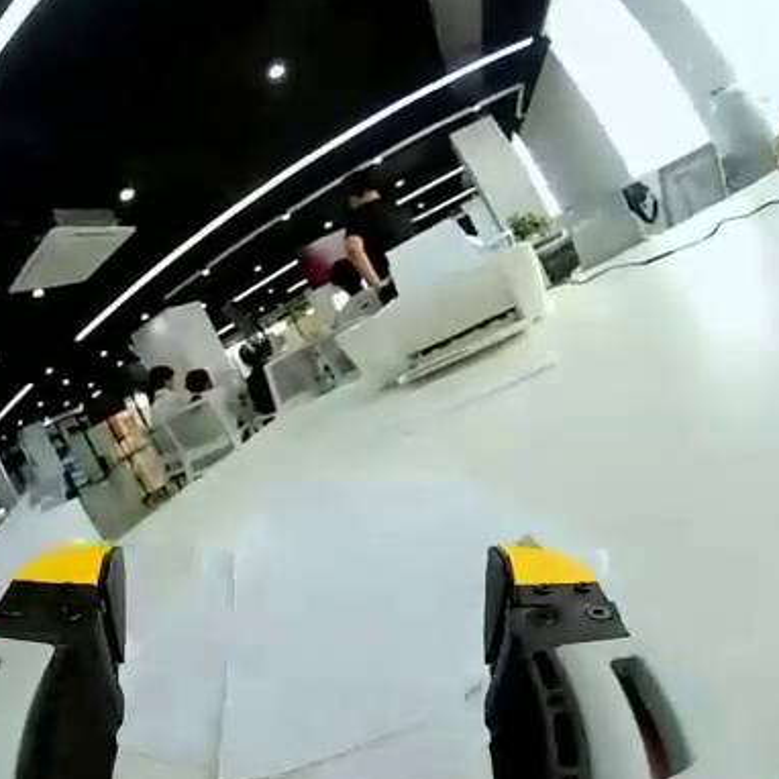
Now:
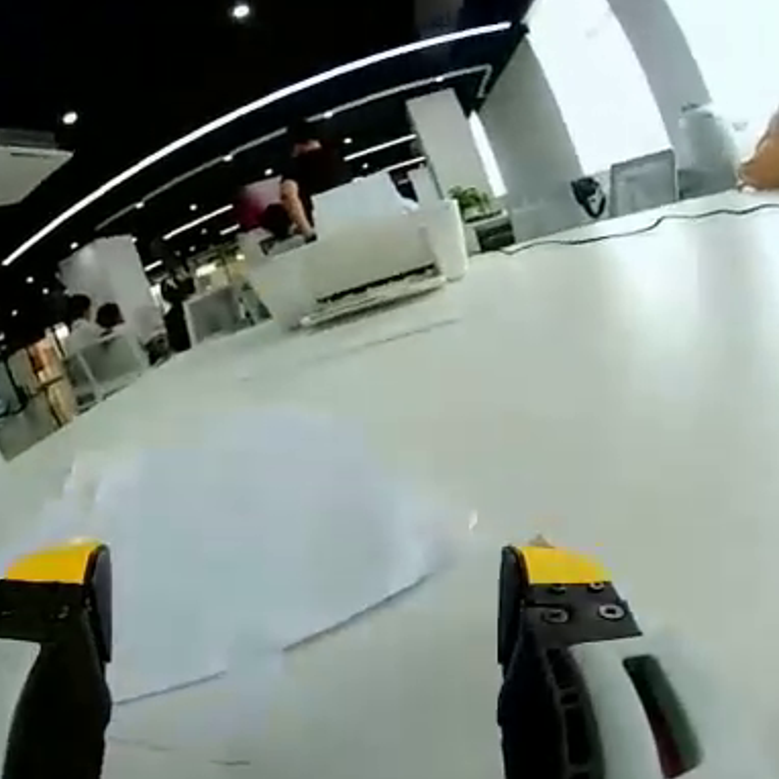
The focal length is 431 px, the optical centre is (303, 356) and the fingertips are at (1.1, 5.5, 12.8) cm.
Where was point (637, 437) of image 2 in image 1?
[728, 460]
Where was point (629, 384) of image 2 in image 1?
[717, 410]
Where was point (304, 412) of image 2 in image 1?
[414, 476]
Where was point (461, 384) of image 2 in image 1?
[571, 432]
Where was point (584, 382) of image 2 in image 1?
[679, 414]
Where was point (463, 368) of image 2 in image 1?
[569, 415]
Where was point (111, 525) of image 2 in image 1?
[233, 601]
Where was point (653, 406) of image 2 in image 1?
[741, 432]
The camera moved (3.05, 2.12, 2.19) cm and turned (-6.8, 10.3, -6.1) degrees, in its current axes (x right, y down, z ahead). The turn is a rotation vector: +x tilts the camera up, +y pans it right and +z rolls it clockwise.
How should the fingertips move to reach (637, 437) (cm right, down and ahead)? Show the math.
In image 1: (728, 460)
Lens distortion: too large to triangulate
Estimated depth ≈ 15.2 cm
Right of the camera ≈ 15.4 cm
Down from the camera ≈ 3.7 cm
Offset = (right, down, depth) − fingertips = (15.4, 3.7, 15.2) − (1.1, 5.5, 12.8) = (14.3, -1.8, 2.4) cm
If I closed now, would that point be between the fingertips? no
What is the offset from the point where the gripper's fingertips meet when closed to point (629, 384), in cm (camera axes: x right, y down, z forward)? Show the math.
In image 1: (717, 410)
Lens distortion: too large to triangulate
Estimated depth ≈ 19.5 cm
Right of the camera ≈ 18.7 cm
Down from the camera ≈ 1.6 cm
Offset = (right, down, depth) − fingertips = (18.7, 1.6, 19.5) − (1.1, 5.5, 12.8) = (17.6, -3.9, 6.7) cm
If I closed now, would that point be between the fingertips? no
